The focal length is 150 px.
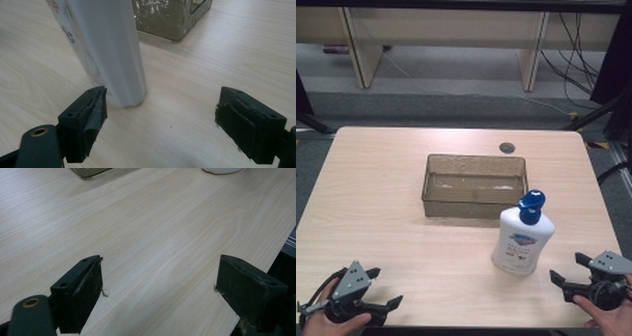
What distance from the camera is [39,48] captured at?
10.77 inches

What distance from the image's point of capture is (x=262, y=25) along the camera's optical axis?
0.849ft

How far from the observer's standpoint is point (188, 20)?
23.3cm

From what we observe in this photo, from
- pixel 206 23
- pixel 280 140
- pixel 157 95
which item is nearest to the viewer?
pixel 280 140

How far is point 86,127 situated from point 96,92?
0.074 ft

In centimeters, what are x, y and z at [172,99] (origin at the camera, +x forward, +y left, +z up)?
(18.2, -3.0, -1.7)

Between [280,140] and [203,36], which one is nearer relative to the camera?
[280,140]

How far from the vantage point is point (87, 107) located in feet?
0.240

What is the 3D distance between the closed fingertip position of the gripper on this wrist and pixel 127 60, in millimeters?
42

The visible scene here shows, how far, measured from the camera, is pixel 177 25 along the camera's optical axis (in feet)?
0.735

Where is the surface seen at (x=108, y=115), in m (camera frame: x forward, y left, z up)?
(0.174, 0.045, -0.036)

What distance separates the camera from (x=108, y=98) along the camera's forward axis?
17.4 cm

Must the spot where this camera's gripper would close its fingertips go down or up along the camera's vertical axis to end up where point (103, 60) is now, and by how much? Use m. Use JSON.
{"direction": "up", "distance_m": 0.028}

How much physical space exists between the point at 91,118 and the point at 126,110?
0.332 ft

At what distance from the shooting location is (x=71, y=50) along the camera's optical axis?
262 mm

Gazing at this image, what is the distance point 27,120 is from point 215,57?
0.855 feet

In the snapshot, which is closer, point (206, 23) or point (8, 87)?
point (8, 87)

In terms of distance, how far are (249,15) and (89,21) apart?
1.008 feet

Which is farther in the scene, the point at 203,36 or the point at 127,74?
the point at 203,36

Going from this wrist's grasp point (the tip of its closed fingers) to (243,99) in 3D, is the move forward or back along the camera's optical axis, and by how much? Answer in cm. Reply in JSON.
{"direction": "back", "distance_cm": 3.6}

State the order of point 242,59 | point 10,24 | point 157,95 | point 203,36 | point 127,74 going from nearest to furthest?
point 127,74, point 157,95, point 242,59, point 203,36, point 10,24

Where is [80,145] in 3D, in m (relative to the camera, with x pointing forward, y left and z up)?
(0.067, 0.029, -0.027)

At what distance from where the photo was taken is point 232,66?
206 millimetres

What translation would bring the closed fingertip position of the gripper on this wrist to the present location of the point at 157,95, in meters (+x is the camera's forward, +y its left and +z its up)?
(0.075, -0.003, -0.005)

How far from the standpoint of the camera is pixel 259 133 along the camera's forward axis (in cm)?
6.6

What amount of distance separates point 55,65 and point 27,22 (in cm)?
19.7

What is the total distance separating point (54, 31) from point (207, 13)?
30.9 cm
